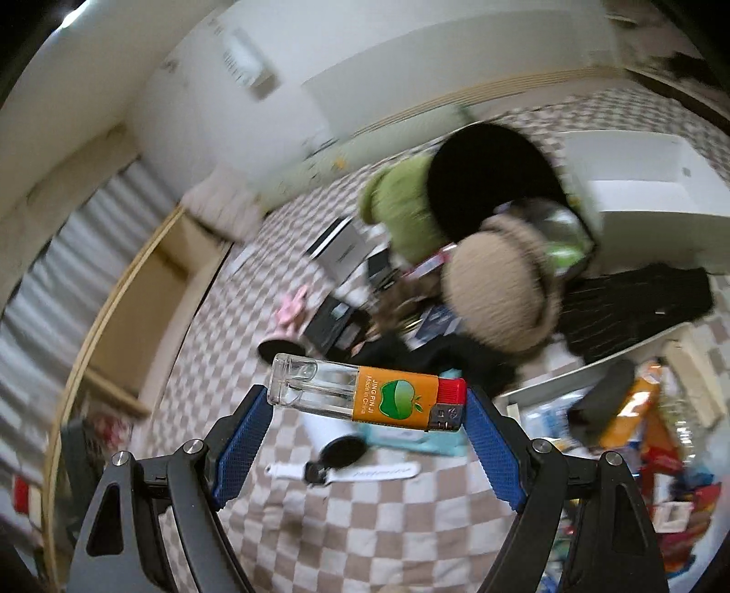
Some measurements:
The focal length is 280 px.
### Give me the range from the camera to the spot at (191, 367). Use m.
0.677 metres

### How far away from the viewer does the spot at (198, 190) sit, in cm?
87.1 centimetres

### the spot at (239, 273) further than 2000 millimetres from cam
no

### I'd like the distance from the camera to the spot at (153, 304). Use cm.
91.2 centimetres

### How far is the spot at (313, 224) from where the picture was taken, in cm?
85.1 centimetres

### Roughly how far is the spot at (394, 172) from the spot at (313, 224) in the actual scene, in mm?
523 millimetres

